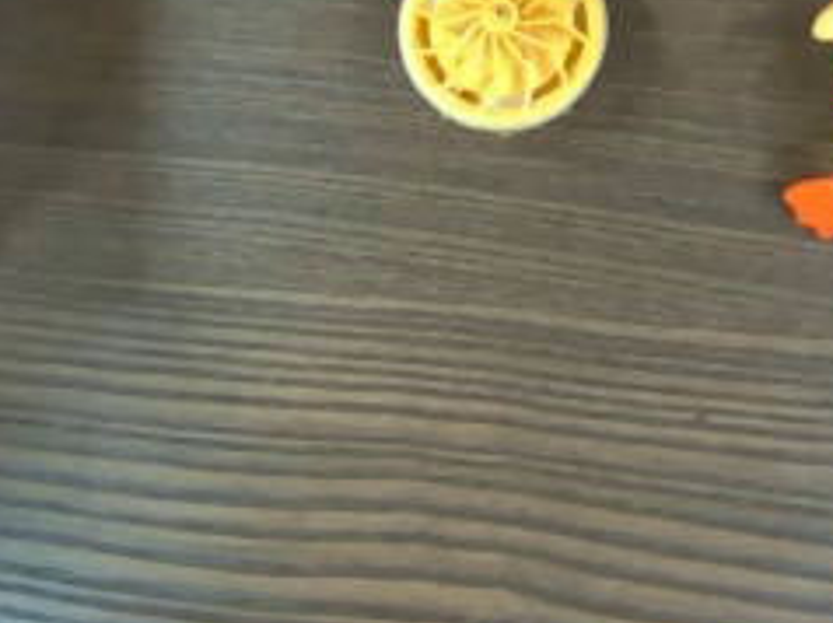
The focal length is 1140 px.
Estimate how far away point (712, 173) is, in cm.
29.4
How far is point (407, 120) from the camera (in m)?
0.310
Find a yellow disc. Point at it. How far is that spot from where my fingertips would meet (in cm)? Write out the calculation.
Where the fingertips would meet: at (312, 570), depth ≈ 9.5 cm
Yellow disc: at (502, 22), depth ≈ 28.3 cm
Forward = object depth - fingertip depth = 28.3 - 9.5 = 18.8 cm
Right of the fingertips ≈ 4.7 cm
Down from the fingertips ≈ -6.7 cm
Straight-line distance = √(forward² + right² + down²) = √(18.8² + 4.7² + (-6.7)²) = 20.5 cm
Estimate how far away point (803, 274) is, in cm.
28.7
